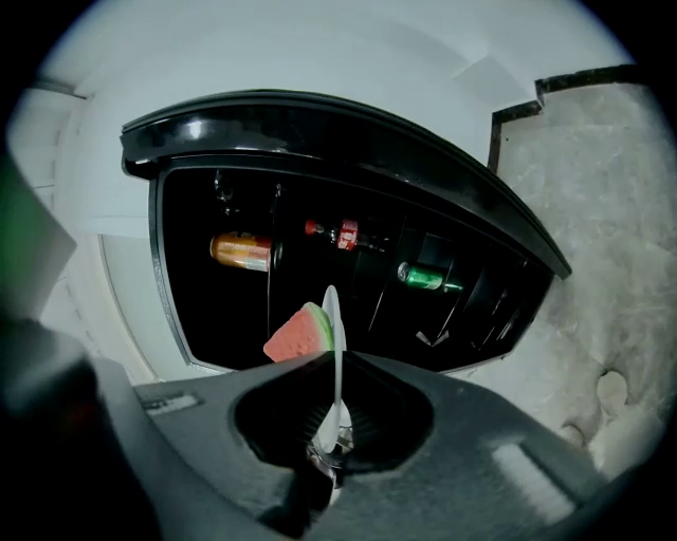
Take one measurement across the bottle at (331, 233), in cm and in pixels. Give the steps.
True size ≈ 12.9 cm
Edge pixels: (306, 233), (376, 235)
Size in the image = √((376 - 306)² + (235 - 233)²) = 70 px
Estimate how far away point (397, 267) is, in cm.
41.3
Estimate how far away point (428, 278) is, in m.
0.375
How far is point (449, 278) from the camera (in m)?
0.380
